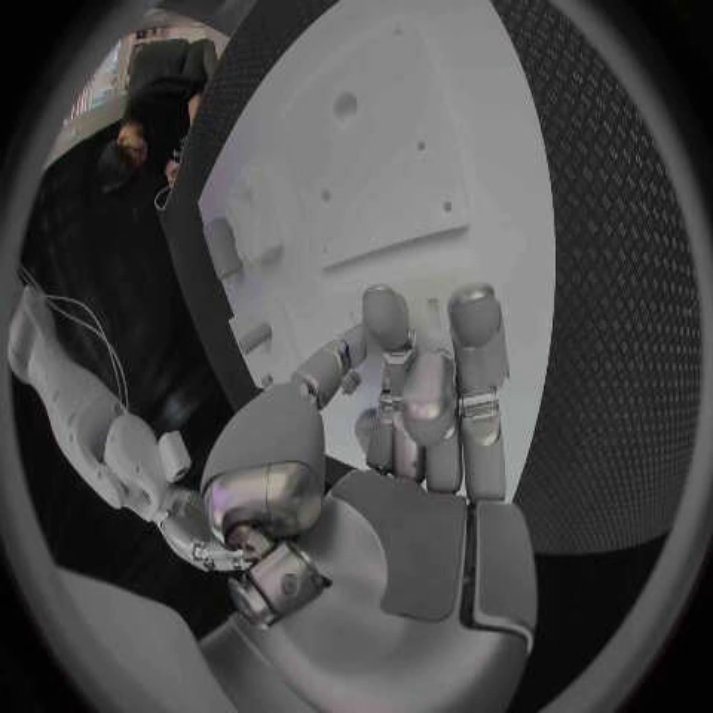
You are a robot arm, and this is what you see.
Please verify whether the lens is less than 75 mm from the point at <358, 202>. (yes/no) no
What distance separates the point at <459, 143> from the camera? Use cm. 8.0 cm or so.
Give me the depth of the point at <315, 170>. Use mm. That's 121 mm.
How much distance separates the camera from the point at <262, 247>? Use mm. 158 mm from the camera.
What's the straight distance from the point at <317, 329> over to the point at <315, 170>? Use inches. Around 4.5 in.
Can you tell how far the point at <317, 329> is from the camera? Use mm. Roughly 195 mm from the viewpoint.
